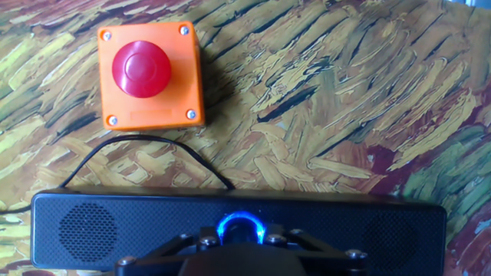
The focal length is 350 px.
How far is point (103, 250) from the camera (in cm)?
26.6
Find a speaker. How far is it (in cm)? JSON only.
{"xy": [93, 225], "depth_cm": 26.5}
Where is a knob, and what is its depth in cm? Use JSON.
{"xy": [242, 228], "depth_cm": 26.2}
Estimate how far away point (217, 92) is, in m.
0.32
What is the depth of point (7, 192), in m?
0.32
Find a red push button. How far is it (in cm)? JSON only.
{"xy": [149, 73], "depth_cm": 23.8}
